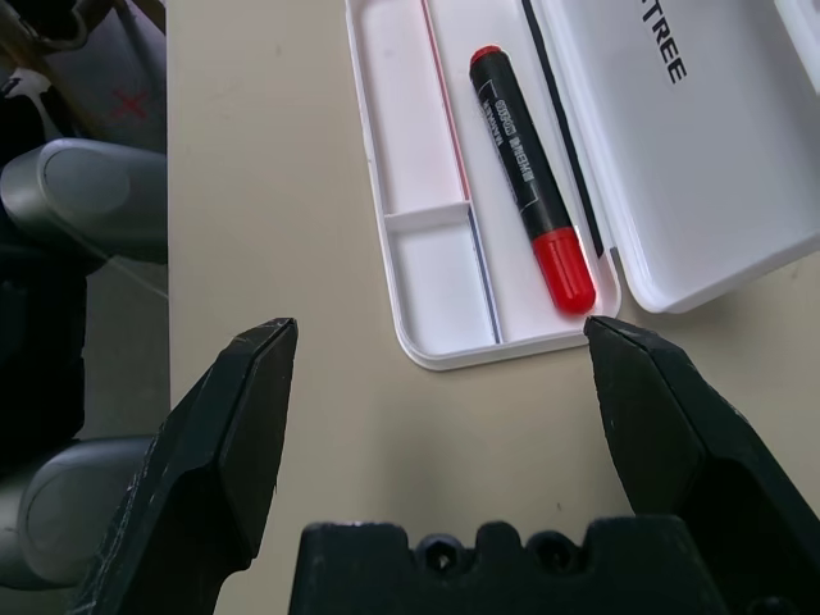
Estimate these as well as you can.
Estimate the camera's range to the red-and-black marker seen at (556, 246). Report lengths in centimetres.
roughly 19.6cm
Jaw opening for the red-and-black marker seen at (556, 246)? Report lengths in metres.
roughly 0.016m
